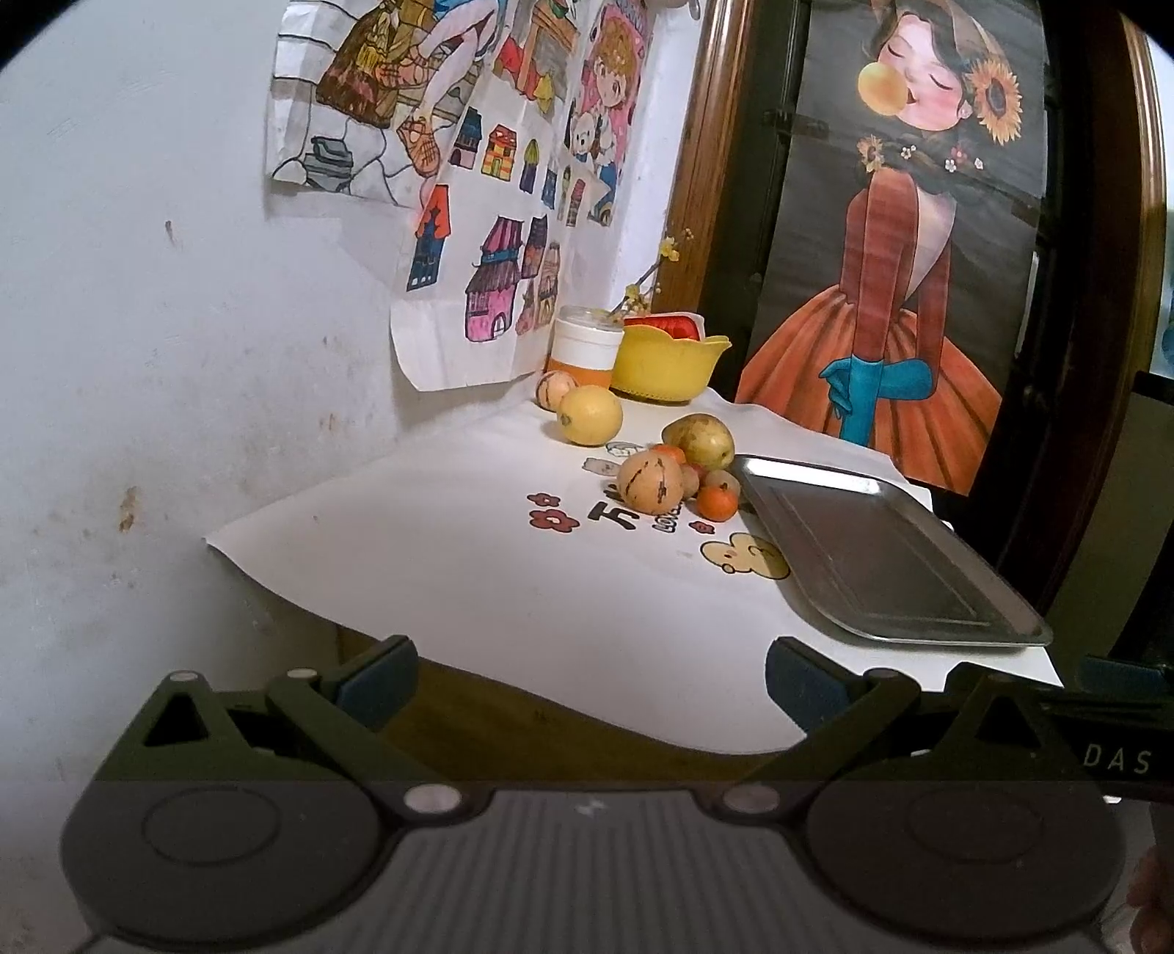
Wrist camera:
Report the vector from the camera to the yellow lemon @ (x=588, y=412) as three numbers in inches, with axes x right, y down, z forward.
[-0.1, -3.3, 18.1]
